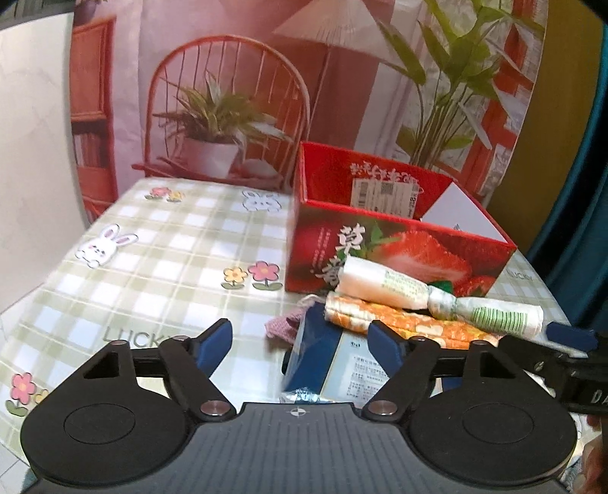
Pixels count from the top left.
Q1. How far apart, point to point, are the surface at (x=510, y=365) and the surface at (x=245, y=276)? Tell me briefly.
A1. About 32.5 cm, straight-line.

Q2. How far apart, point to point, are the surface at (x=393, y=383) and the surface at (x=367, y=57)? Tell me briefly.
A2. About 58.2 cm, straight-line.

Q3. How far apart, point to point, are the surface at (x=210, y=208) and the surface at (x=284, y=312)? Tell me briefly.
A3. About 24.8 cm, straight-line.

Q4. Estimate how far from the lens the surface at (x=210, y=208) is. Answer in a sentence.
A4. I'd estimate 47.2 cm.

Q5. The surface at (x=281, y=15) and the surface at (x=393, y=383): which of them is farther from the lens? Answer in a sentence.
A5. The surface at (x=281, y=15) is further away.

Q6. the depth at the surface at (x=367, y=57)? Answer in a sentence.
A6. That's 44.8 cm.

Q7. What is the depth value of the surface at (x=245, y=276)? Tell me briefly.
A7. Maybe 36.2 cm.

